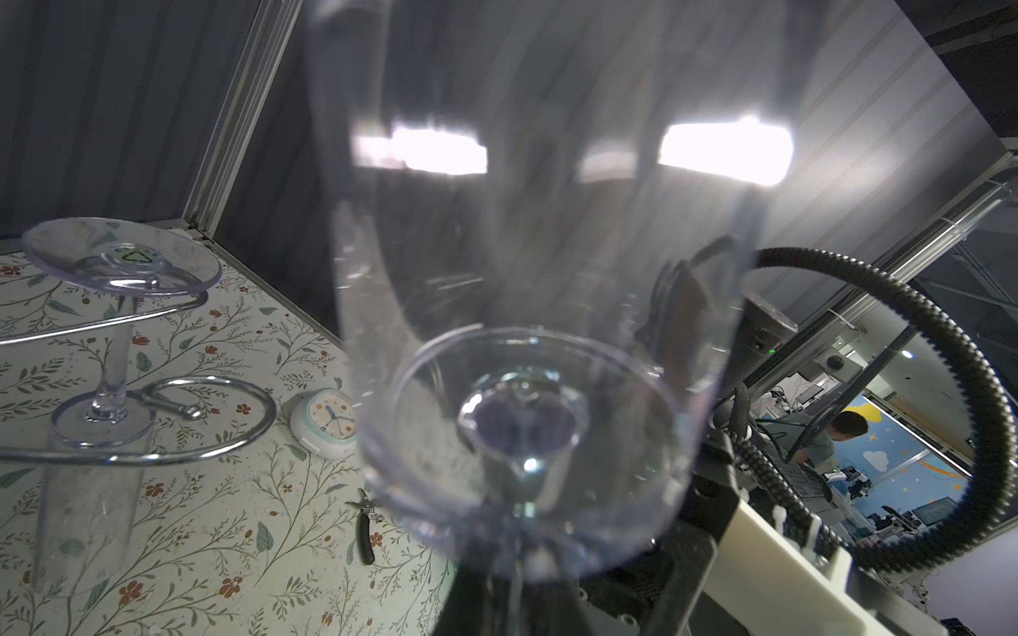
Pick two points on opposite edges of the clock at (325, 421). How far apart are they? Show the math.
Physical size ~ 9.7 cm
Edge pixels: (311, 451), (341, 391)
Size in the image = sqrt((341 - 311)**2 + (451 - 391)**2) = 67 px
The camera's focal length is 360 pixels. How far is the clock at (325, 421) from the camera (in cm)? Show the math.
Distance from the camera = focal length * physical size / size in the image = 360 * 9.7 / 67 = 52.1 cm
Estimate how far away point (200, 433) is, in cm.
44.2
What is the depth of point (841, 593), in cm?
12.9
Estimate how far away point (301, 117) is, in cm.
63.1
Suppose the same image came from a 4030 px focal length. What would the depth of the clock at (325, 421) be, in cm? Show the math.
Distance from the camera = focal length * physical size / size in the image = 4030 * 9.7 / 67 = 583.4 cm
